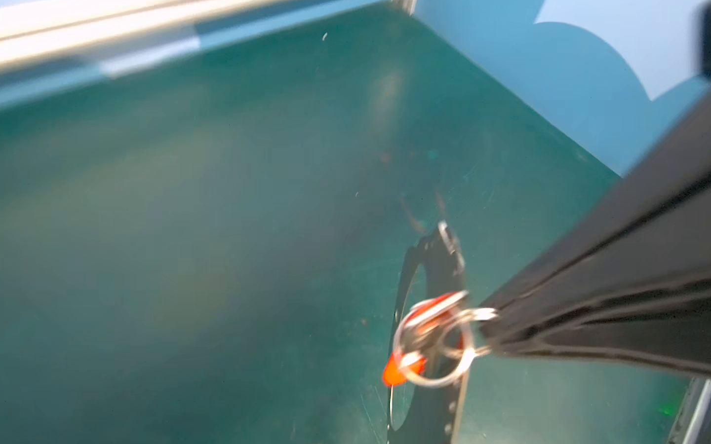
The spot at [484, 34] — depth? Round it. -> ~24 inches.
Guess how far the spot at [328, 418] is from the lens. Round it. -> ~10 inches.
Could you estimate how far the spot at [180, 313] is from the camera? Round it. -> ~12 inches.
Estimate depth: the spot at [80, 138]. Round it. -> ~16 inches.
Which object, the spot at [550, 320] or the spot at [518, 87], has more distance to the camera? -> The spot at [518, 87].
